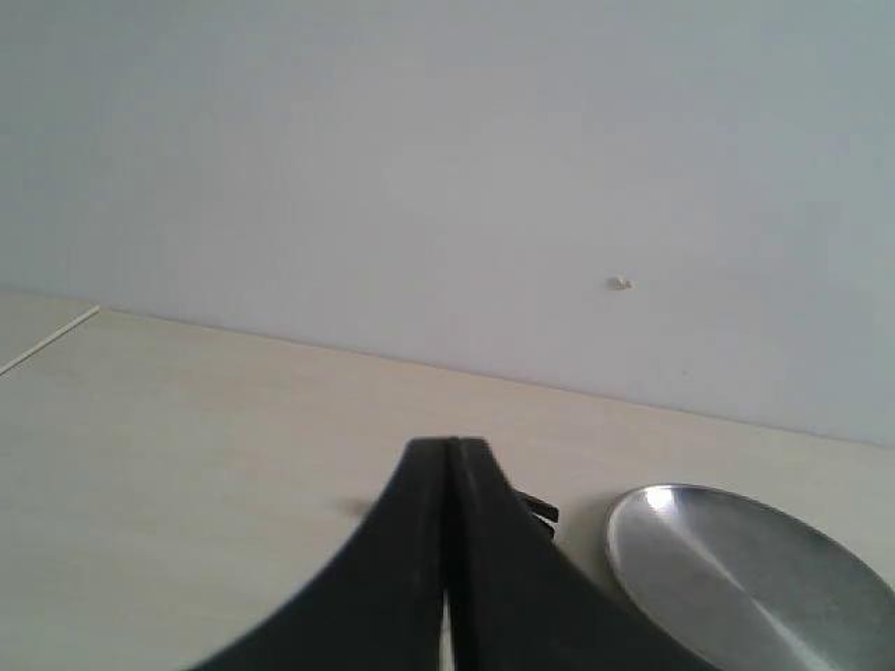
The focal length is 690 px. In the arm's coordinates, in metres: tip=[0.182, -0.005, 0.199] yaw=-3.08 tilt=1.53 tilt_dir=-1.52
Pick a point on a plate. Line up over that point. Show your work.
Plate: at (748, 579)
Spot straight below the gripper: below the image
Offset right in the image ≈ 0.251 m
Offset up in the image ≈ 0.268 m
Image right, in the arm's axes = (cos(yaw), sin(yaw)) = (cos(-3.08), sin(-3.08)) = (-0.998, -0.062)
Image up, in the arm's axes = (-sin(yaw), cos(yaw)) = (0.062, -0.998)
Move = offset right × image right + offset up × image up = 0.251 × (-0.998, -0.062) + 0.268 × (0.062, -0.998) = (-0.234, -0.283) m
Target = tip + move = (0.182, -0.005) + (-0.234, -0.283) = (-0.052, -0.288) m
Length of the move = √((-0.234)² + (-0.283)²) = 0.367 m
Already lined up (within 0.02 m)? 0.367 ≥ 0.02, so no
